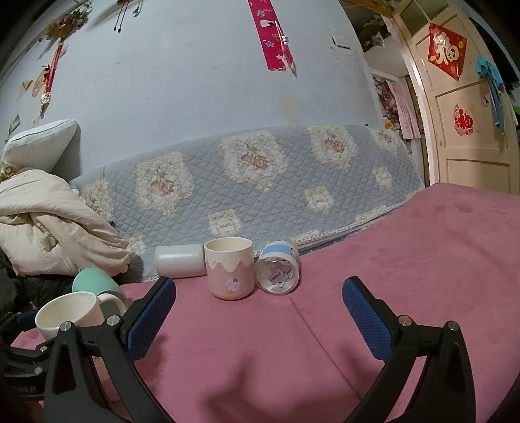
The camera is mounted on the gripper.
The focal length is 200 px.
Estimate the distance between the camera and the pink-bottomed mug. 0.291 m
Is the pink-bottomed mug's width under 0.2 m? Write 1 for yes and 0 for no. 1
how far away is the grey quilted cover from the camera in this shot 0.583 m
What's the straight distance from the pink-bottomed mug at (228, 256) over to the grey quilted cover at (304, 184)? 0.378 m
